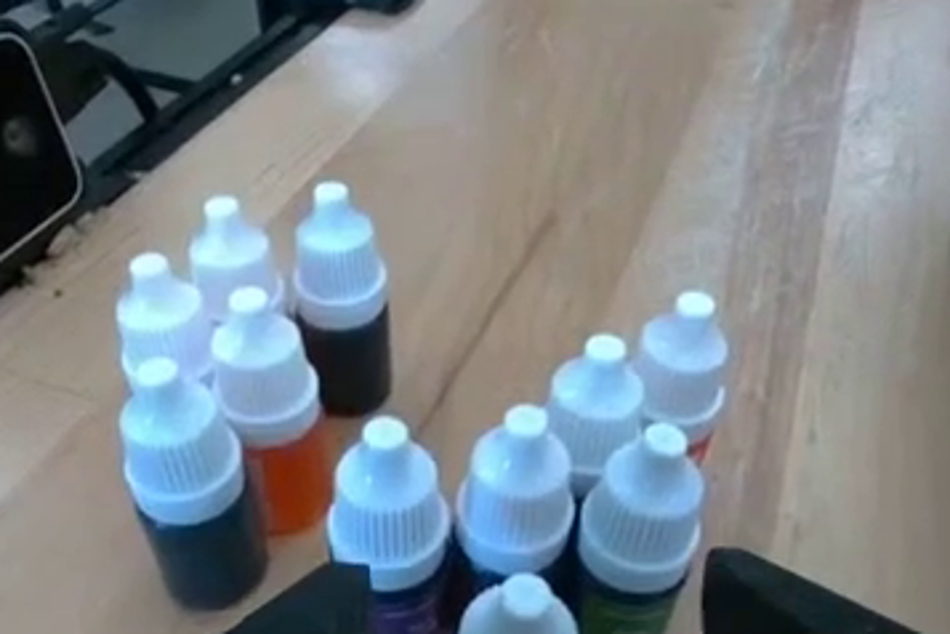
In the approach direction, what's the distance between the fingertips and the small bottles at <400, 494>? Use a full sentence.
Along the tool axis, the small bottles at <400, 494> sits beyond the tool tip by 0.4 in.
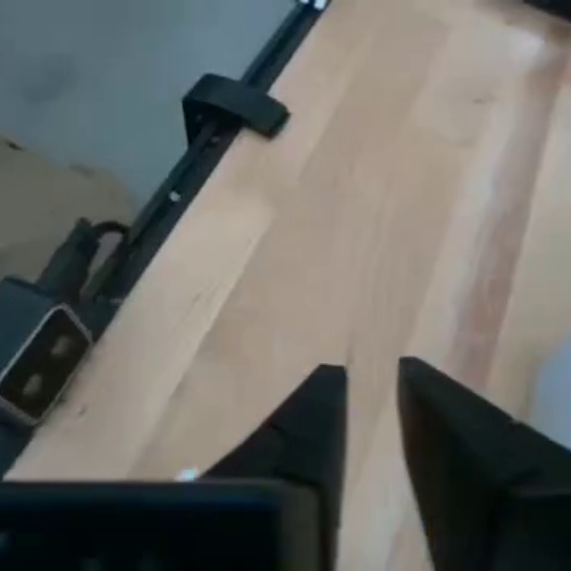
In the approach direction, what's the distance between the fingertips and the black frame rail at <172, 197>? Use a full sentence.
Along the tool axis, the black frame rail at <172, 197> sits beyond the tool tip by 7.5 in.
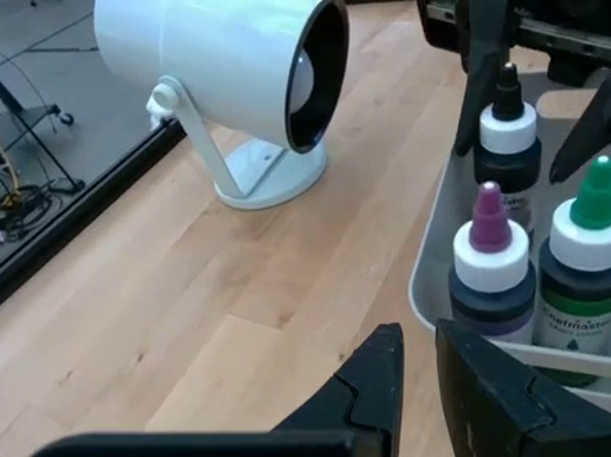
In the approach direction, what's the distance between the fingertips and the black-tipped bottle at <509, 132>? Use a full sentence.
Along the tool axis, the black-tipped bottle at <509, 132> sits beyond the tool tip by 4.9 in.
